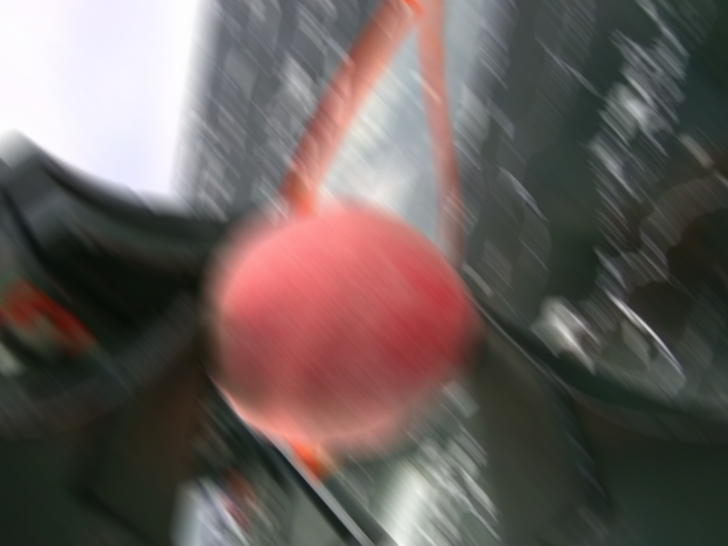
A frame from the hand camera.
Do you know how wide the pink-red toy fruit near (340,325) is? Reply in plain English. Side to side, the width of the pink-red toy fruit near (340,325) is about 0.067 meters.
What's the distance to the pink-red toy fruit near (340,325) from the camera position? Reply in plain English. The estimated depth of the pink-red toy fruit near (340,325) from the camera is 0.119 meters.
